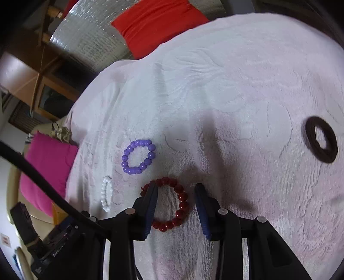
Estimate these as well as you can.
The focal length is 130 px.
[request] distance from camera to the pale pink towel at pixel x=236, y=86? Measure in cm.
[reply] About 13.2 centimetres.
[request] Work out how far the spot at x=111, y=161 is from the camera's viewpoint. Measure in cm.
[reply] About 22.7 centimetres.
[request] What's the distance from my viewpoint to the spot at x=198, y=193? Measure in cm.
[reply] About 10.5 centimetres.
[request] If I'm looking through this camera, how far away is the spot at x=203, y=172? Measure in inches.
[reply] About 4.9 inches.
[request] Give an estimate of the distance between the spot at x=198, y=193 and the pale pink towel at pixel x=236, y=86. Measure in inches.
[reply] About 5.1 inches.
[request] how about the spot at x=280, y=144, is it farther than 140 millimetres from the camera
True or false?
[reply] False.
